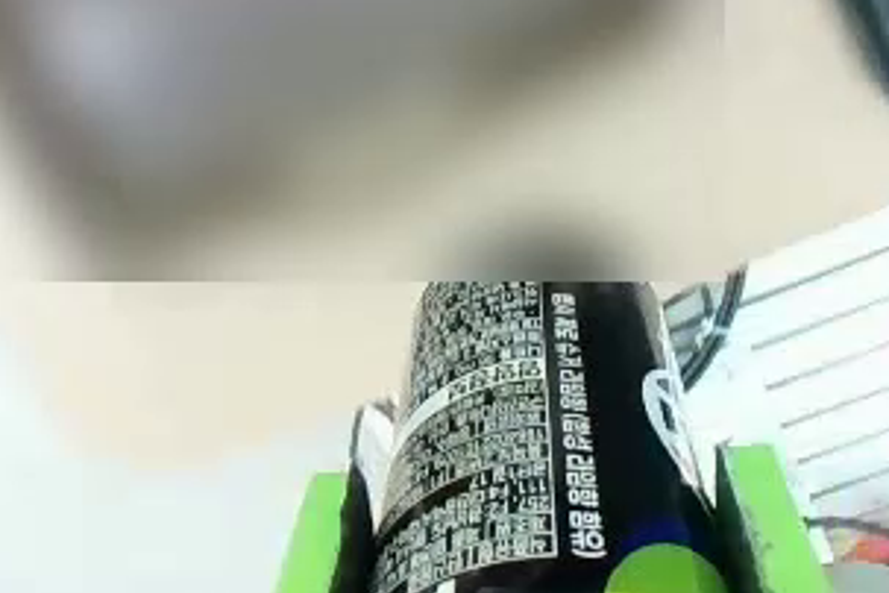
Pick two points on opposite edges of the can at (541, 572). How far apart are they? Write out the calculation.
Physical size ≈ 4.1 cm
Endpoints: (374, 572), (723, 572)
Size in the image = 723 − 374 = 349 px
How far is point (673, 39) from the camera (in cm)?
39.8
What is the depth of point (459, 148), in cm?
42.3
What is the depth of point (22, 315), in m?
0.487
